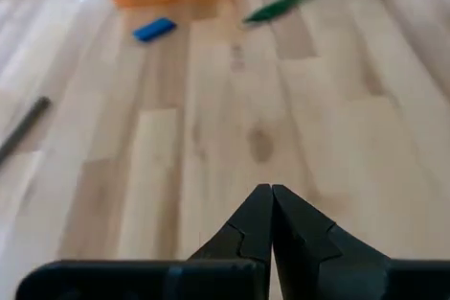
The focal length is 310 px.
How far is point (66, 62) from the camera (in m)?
0.359
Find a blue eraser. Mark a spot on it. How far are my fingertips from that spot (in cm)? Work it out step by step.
Where the fingertips would meet: at (275, 200), depth ≈ 11.0 cm
Blue eraser: at (154, 29), depth ≈ 36.9 cm
Forward = object depth − fingertip depth = 36.9 − 11.0 = 25.9 cm
Right of the fingertips ≈ -12.1 cm
Down from the fingertips ≈ -15.9 cm
Straight-line distance = √(forward² + right² + down²) = √(25.9² + (-12.1)² + (-15.9)²) = 32.7 cm
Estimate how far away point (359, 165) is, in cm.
23.3
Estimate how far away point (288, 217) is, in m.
0.078
